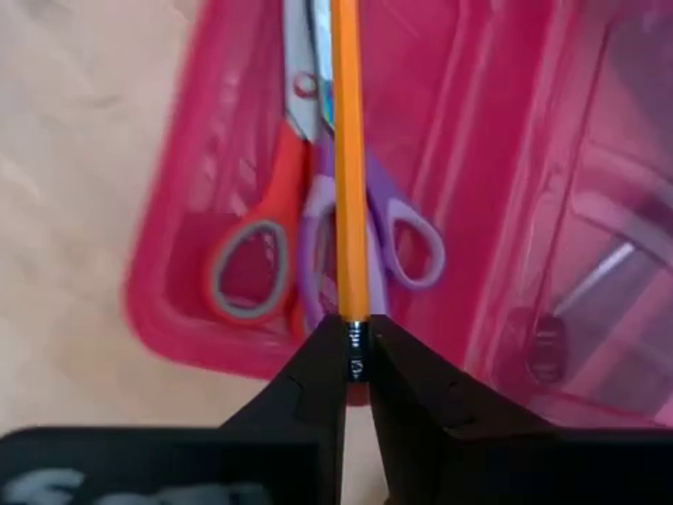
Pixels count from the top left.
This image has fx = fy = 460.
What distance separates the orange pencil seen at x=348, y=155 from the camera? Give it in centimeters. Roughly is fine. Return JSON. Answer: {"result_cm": 12}
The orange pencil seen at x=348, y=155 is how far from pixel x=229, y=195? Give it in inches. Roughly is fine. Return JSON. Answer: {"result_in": 4}
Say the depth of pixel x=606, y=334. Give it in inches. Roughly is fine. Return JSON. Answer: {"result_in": 10}
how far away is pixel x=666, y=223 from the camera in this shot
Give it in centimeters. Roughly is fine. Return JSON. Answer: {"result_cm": 27}
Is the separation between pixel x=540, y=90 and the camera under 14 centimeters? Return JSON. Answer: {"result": false}
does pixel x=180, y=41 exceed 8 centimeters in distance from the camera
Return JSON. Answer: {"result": true}
